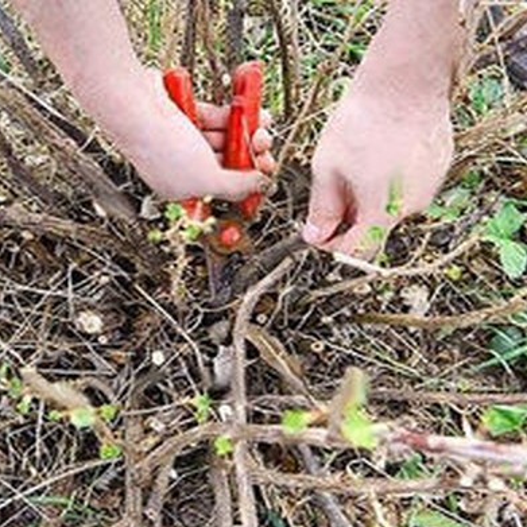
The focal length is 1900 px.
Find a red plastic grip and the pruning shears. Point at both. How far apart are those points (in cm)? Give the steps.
Red plastic grip: pixel (244, 127), depth ≈ 152.0 cm
Pruning shears: pixel (233, 158), depth ≈ 152.3 cm
Gap across the image ≈ 2.6 cm
Depth gap = 152.3 − 152.0 = 0.3 cm
Distance = √(gap across the image² + depth gap²) = √(2.6² + 0.3²) = 2.6 cm
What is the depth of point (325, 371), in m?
1.61
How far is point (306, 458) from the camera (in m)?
1.55
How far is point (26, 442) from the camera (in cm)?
160.7
